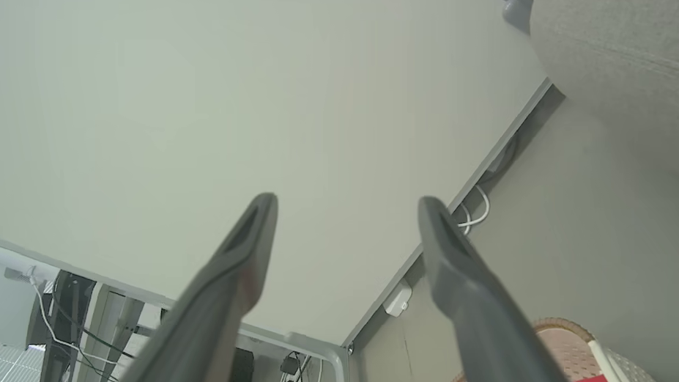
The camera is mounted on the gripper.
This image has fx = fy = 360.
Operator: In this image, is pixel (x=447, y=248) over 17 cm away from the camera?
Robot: No.
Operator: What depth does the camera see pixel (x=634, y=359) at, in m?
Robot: 0.44 m.
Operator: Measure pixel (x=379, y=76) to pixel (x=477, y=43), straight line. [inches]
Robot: 8 in.
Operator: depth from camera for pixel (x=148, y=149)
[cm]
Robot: 74 cm.
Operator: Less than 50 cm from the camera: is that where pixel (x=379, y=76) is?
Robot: No.
